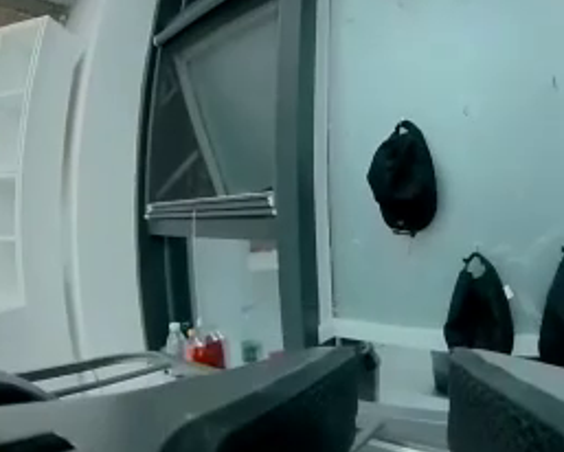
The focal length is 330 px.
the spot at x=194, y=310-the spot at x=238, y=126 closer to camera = spot at x=238, y=126
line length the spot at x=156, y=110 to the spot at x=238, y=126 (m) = 0.49
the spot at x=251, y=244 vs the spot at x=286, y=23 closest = spot at x=286, y=23
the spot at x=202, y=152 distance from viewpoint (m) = 1.58
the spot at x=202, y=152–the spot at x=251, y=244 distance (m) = 0.54
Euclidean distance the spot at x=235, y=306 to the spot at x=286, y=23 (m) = 1.08
